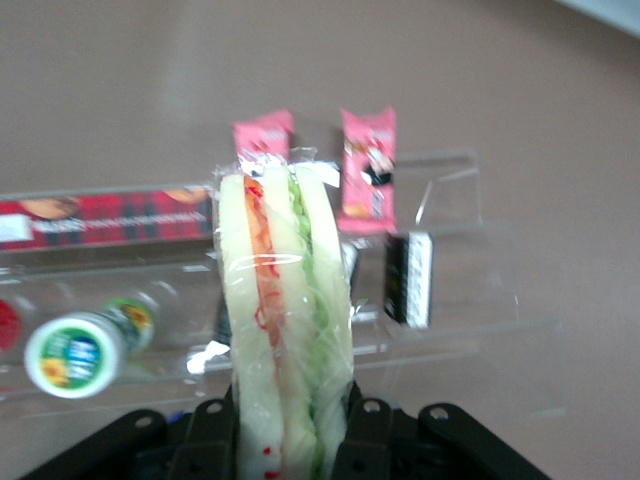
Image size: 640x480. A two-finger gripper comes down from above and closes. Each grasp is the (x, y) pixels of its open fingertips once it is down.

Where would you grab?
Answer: [[363, 272], [444, 276]]

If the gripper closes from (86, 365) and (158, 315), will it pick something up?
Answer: No

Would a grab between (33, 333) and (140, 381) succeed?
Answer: Yes

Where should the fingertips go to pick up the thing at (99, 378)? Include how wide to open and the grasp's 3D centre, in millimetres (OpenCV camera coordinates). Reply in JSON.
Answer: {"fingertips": [[62, 301], [125, 387]], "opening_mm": 79, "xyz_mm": [-172, 79, 286]}

